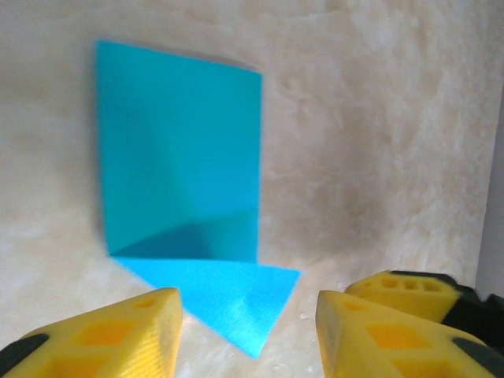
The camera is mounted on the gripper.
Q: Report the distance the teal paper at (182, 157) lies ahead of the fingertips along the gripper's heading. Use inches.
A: About 3.6 in.
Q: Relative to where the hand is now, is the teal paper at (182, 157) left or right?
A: Left, I think.
